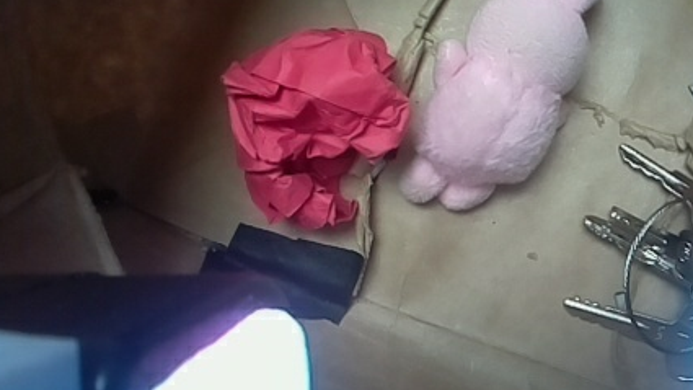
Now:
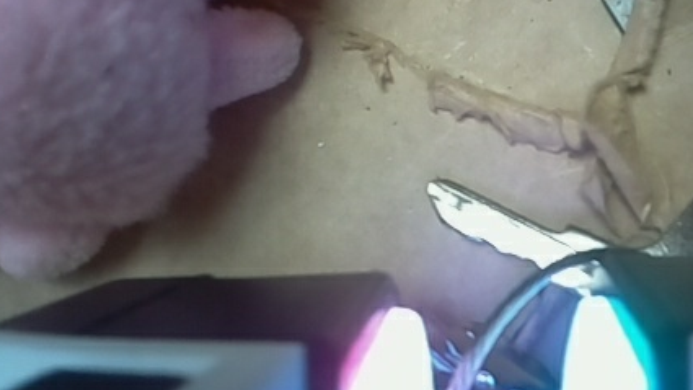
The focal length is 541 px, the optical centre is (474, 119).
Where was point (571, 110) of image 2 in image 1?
[679, 134]
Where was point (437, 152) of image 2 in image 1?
[624, 151]
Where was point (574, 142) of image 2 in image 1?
[682, 146]
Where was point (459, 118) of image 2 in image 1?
[632, 137]
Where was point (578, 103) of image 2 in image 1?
[681, 131]
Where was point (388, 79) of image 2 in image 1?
[602, 122]
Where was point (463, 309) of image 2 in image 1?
[637, 214]
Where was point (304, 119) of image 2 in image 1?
[566, 139]
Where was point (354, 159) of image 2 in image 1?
[589, 155]
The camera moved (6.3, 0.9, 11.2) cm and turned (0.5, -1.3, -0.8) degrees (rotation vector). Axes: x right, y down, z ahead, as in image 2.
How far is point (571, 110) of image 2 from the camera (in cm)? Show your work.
Same point in image 1: (679, 134)
Lens distortion: small
Corrected for the turn = (679, 134) rotated by (-0.5, 1.3, 0.8) degrees = (693, 142)
Parallax in x = 693 - 571 = 122 px
Pixels from centre = 693 - 474 = 219 px
Depth = (focal length * move right - pixels from centre * move ahead) / parallax = (541 * 6.3 - 219 * 11.2) / 122 = (3408.3 - 2452.8) / 122 = 955.5 / 122 = 7.8 cm
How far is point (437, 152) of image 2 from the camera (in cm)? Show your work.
Same point in image 1: (624, 151)
Lens distortion: small
Corrected for the turn = (624, 151) rotated by (-0.5, 1.3, 0.8) degrees = (637, 158)
Parallax in x = 637 - 437 = 200 px
Pixels from centre = 637 - 474 = 163 px
Depth = (focal length * move right - pixels from centre * move ahead) / parallax = (541 * 6.3 - 163 * 11.2) / 200 = (3408.3 - 1825.6) / 200 = 1582.7 / 200 = 7.9 cm
